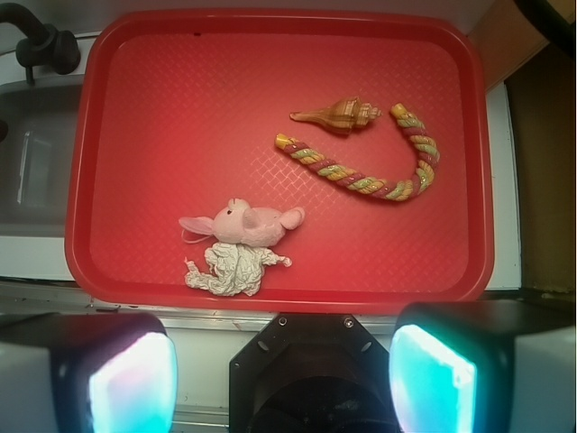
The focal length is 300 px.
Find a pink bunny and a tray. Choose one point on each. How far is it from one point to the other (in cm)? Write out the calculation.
Pink bunny: pixel (246, 224), depth ≈ 26.0 cm
Tray: pixel (162, 108), depth ≈ 31.9 cm
Difference across the image ≈ 15.9 cm
Depth difference = 31.9 - 26.0 = 5.9 cm
Distance = √(difference across the image² + depth difference²) = √(15.9² + 5.9²) = 17.0 cm
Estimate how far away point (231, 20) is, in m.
0.32
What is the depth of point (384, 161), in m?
0.30
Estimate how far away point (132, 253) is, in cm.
30.4
